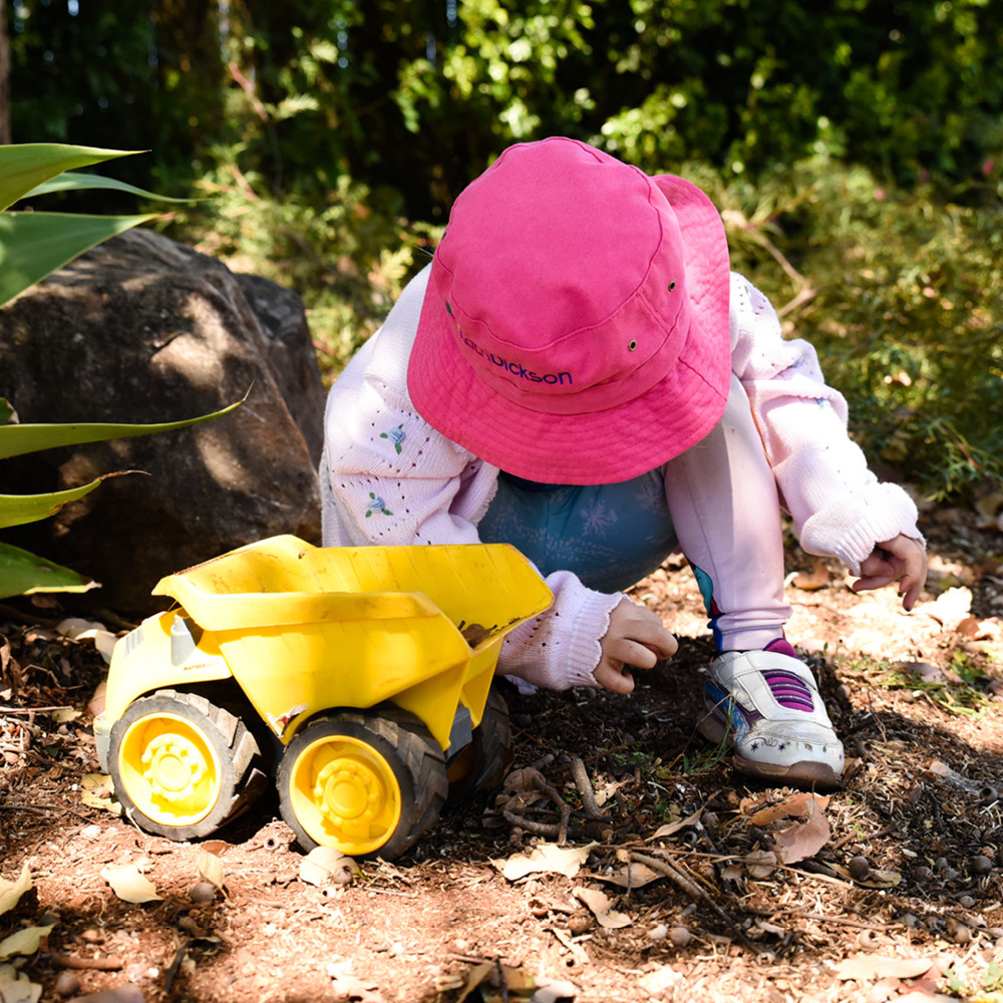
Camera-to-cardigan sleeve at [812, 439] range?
126.9 centimetres

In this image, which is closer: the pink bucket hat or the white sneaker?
The pink bucket hat

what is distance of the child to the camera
112.4 centimetres

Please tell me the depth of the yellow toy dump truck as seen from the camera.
107.4 centimetres

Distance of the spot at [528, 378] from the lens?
108.3 centimetres

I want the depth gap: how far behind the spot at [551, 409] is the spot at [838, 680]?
29.6 centimetres

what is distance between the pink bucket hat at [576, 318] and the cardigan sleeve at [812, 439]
30.5 centimetres

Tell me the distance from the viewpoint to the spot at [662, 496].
131.3 centimetres

